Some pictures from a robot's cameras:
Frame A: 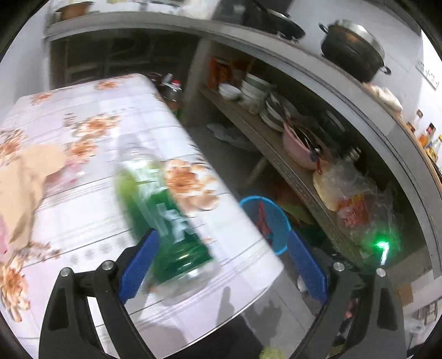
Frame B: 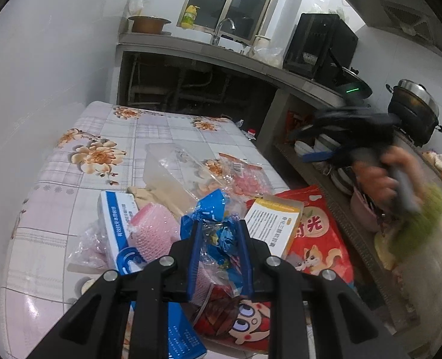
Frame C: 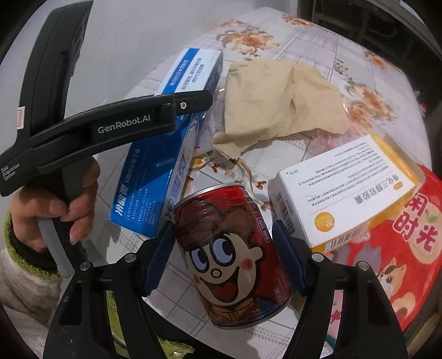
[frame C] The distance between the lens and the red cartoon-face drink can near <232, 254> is 8.7 cm.
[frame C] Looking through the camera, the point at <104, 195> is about 15.6 cm away.
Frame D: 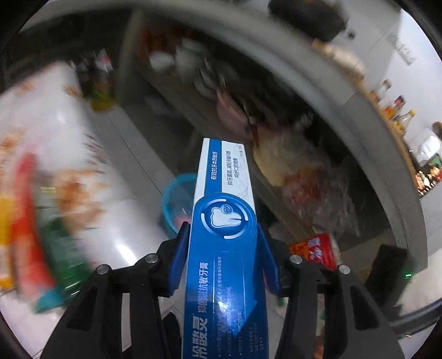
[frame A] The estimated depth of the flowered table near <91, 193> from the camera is 19.4 cm.
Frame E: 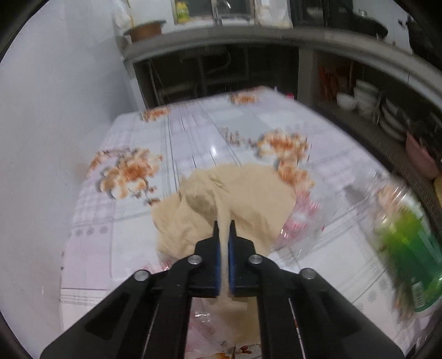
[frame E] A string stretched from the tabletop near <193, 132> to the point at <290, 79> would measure 113.2 cm.
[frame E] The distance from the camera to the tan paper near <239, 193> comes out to 16.1 cm.
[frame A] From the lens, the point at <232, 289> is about 18.6 cm away.
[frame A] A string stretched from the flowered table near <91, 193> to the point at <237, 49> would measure 108.7 cm.
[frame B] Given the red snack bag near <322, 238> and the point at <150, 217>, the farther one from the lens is the red snack bag near <322, 238>.
